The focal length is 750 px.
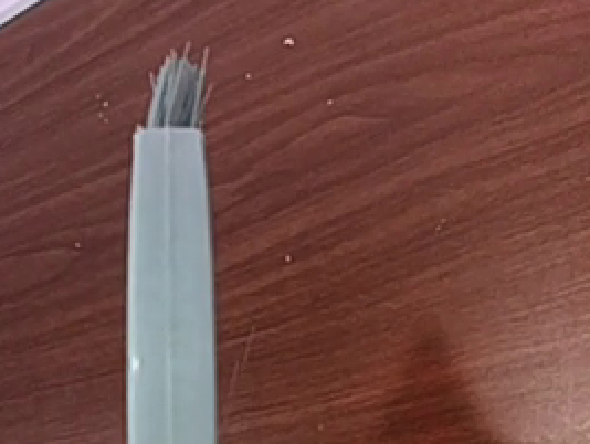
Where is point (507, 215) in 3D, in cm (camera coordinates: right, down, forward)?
(10.1, -0.4, 34.9)

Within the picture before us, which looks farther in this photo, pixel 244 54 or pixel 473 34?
pixel 244 54

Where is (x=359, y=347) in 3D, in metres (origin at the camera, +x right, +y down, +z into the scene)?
(0.031, 0.060, 0.357)

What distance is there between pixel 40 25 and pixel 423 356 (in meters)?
0.405

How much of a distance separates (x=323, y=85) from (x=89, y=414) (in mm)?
231

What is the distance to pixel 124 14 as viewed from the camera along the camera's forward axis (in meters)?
0.518

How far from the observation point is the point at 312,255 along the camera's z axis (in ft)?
1.266

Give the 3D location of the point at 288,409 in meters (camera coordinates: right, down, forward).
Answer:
(-0.002, 0.092, 0.361)

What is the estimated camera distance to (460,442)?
1.050 ft

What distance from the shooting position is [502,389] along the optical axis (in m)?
0.321

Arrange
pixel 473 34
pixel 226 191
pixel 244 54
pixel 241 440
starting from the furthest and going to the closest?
pixel 244 54 > pixel 226 191 > pixel 473 34 > pixel 241 440

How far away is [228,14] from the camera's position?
0.472 meters

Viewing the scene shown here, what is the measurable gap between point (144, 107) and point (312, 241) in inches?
6.30

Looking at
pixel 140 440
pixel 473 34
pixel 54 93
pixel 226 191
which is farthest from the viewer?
pixel 54 93

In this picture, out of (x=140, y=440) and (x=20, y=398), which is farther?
(x=20, y=398)

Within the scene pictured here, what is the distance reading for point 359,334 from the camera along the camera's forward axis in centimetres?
36.0

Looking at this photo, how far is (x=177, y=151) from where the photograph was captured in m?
0.106

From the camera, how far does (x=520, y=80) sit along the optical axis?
1.213 ft

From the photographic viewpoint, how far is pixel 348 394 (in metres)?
0.351

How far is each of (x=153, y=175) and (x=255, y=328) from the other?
0.290 metres

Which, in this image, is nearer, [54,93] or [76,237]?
[76,237]

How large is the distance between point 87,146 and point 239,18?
0.132 meters

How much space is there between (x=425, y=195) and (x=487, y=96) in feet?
0.202
